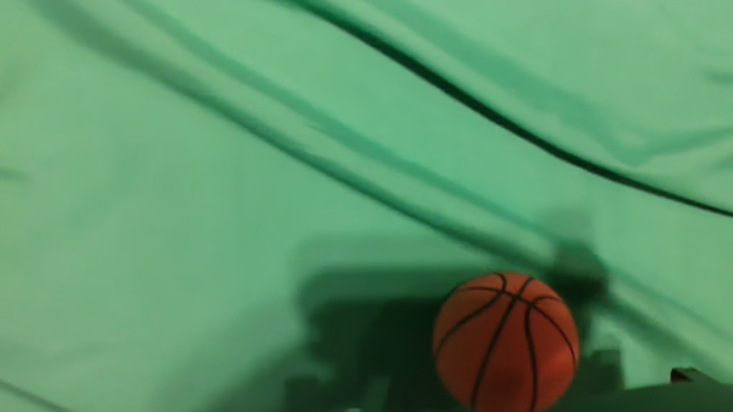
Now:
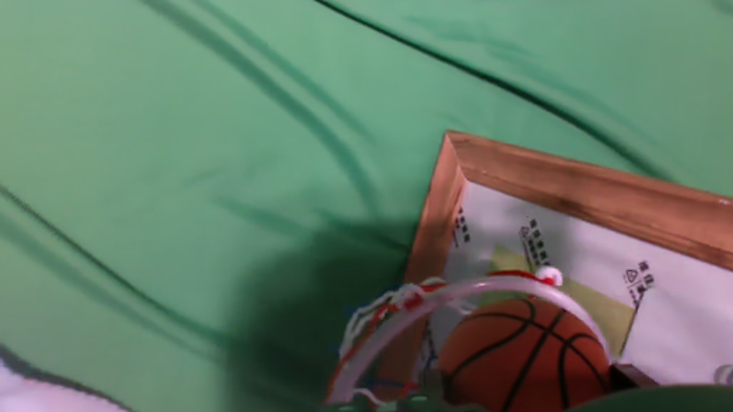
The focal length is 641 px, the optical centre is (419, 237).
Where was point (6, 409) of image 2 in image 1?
out of view
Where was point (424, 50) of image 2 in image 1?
out of view
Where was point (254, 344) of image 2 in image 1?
out of view
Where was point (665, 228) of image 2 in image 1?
out of view
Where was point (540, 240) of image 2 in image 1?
out of view
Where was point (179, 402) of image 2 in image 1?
out of view
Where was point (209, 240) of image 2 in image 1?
out of view
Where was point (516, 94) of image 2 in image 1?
out of view
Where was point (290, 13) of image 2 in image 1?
[654, 225]
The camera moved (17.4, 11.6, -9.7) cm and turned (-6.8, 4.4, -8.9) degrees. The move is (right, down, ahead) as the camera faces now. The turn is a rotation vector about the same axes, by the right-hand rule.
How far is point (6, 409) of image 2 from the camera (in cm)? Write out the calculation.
In image 1: out of view, so can't triangulate
Depth by eye ~ 41.5 cm
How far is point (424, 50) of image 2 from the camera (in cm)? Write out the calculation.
In image 1: out of view, so can't triangulate
Depth by eye ~ 43.5 cm
